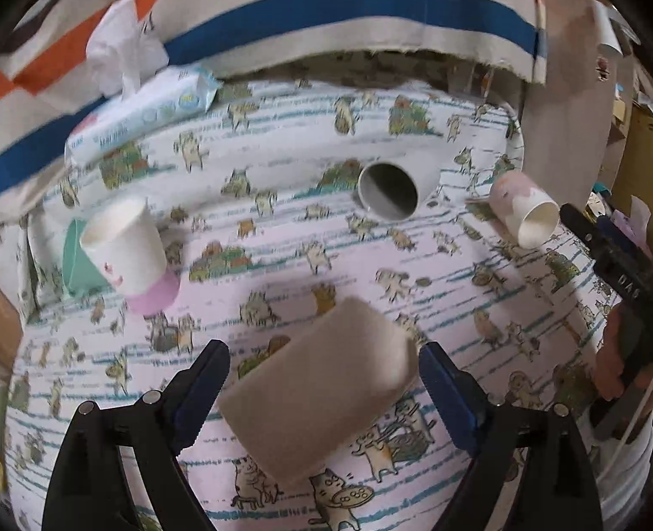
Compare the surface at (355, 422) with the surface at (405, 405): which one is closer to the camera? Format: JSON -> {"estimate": "surface at (355, 422)"}
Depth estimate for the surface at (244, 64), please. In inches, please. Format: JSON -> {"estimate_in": 10.8}
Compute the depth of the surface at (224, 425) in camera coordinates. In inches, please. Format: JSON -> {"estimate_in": 6.1}
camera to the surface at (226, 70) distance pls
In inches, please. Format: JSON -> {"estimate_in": 11.0}
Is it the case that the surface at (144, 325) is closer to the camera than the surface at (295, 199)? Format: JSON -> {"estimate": true}
